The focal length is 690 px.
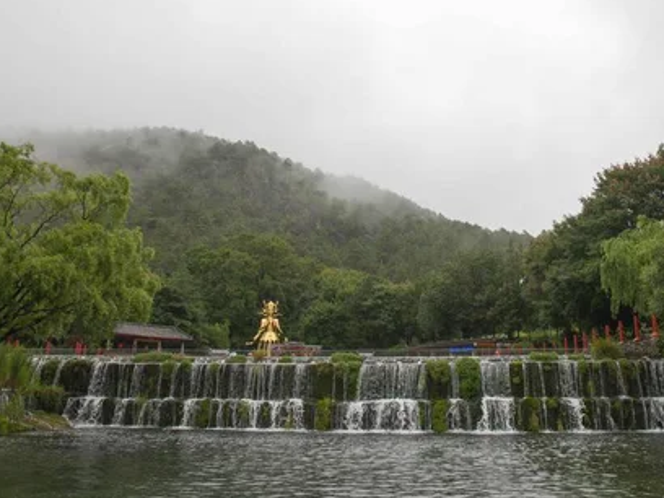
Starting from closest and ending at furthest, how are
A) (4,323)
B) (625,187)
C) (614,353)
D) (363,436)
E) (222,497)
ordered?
(222,497) < (4,323) < (363,436) < (614,353) < (625,187)

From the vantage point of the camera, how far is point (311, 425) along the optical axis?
3045 centimetres

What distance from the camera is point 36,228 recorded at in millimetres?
22098

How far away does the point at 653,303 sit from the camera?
2750 cm

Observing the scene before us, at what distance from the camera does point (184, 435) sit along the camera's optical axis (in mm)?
27328

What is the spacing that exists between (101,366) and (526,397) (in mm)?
21034

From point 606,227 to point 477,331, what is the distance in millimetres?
28578

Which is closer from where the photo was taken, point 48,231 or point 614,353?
point 48,231

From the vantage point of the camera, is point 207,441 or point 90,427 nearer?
point 207,441

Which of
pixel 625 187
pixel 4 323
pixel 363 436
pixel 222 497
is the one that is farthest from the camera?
pixel 625 187

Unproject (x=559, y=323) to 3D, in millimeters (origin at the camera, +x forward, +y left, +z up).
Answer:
(52656, -17665, -5765)

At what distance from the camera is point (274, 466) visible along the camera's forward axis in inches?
717

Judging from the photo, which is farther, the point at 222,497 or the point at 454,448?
the point at 454,448

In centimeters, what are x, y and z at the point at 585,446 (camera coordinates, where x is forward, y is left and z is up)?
(2155, -806, -629)

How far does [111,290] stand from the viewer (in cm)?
2226

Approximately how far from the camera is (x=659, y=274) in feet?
88.2

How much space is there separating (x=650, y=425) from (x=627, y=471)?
12.8 meters

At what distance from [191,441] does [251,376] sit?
9277 millimetres

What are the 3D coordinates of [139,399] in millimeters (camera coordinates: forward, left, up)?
(33400, 9146, -7167)

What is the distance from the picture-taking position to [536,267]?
5584 centimetres

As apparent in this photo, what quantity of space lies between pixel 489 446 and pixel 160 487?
457 inches

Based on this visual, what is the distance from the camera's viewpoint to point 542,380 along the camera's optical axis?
30.4m

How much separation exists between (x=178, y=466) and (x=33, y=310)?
23.4 feet
